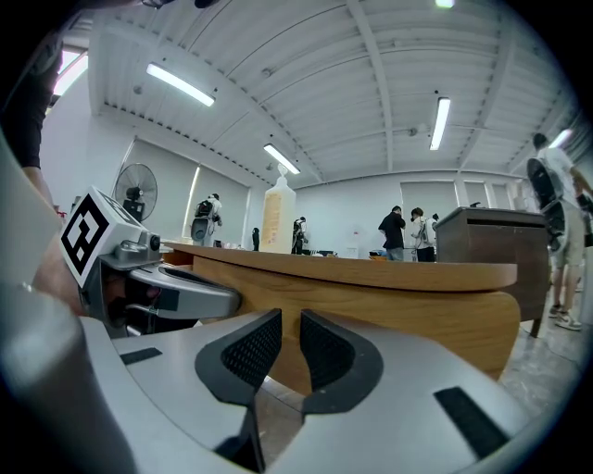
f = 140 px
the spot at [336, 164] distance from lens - 328 cm
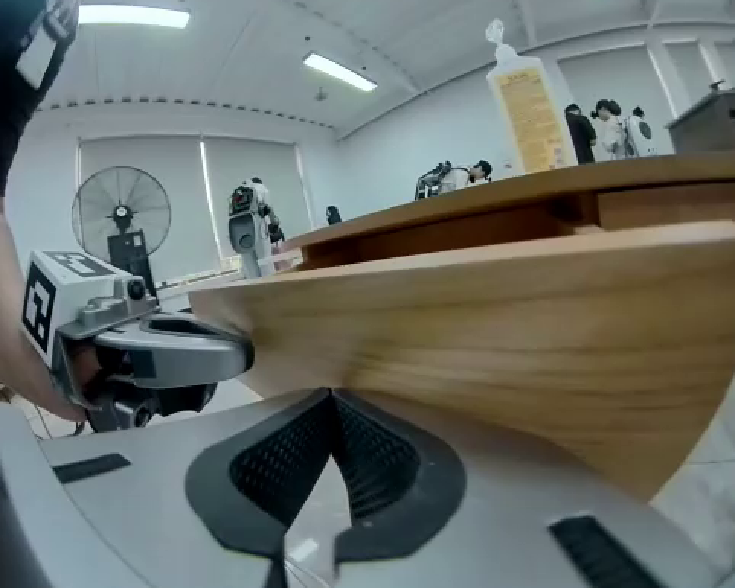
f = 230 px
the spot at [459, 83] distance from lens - 259 cm
